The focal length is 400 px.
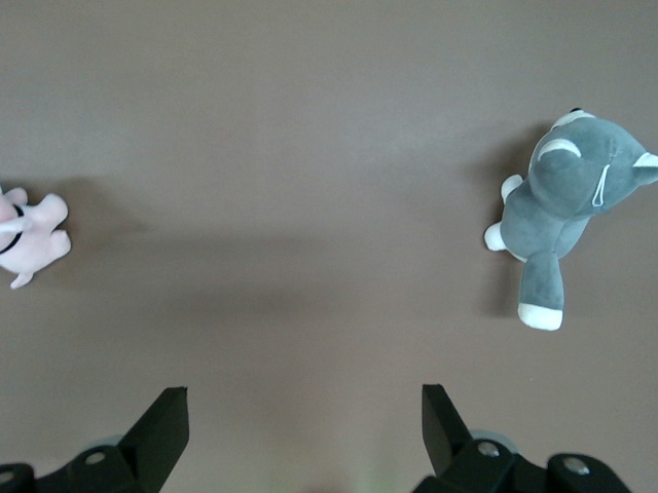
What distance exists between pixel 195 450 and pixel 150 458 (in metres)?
0.638

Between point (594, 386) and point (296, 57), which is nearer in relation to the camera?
point (296, 57)

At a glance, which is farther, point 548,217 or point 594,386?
point 594,386

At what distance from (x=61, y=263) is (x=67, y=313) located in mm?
82

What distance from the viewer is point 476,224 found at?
0.589 m

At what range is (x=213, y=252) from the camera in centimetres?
60.6

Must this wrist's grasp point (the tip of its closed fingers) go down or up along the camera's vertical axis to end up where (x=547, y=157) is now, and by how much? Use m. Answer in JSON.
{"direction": "up", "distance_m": 0.160}

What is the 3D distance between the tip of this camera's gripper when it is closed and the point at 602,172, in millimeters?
424

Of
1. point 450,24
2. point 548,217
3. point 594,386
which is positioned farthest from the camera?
point 594,386

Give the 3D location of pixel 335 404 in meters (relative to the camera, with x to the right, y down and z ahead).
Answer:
(0.007, 0.254, 0.645)

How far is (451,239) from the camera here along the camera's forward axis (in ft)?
1.949

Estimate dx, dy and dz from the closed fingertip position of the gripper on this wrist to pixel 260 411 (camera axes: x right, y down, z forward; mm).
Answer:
(-106, 208, 486)

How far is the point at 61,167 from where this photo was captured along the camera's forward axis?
0.589m

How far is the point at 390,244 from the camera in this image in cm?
59.8

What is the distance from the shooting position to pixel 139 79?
566mm

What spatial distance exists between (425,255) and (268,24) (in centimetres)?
39.8

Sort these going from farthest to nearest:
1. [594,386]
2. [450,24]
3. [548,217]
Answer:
[594,386]
[450,24]
[548,217]

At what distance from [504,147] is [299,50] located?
1.055 ft

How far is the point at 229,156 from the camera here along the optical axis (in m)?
0.581

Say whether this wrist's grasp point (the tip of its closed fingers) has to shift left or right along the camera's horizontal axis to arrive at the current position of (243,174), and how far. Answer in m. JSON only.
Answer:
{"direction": "left", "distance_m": 0.119}

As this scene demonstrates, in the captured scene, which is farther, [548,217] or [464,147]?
[464,147]

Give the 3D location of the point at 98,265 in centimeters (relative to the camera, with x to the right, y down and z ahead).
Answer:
(-36.3, 2.7, 61.4)

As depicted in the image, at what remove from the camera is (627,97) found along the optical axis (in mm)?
553

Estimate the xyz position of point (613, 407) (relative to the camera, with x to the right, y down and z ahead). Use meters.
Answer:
(0.451, 0.255, 0.631)

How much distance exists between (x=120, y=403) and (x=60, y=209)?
0.327 metres

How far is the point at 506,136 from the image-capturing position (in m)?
0.567

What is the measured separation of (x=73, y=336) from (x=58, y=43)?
1.446 feet
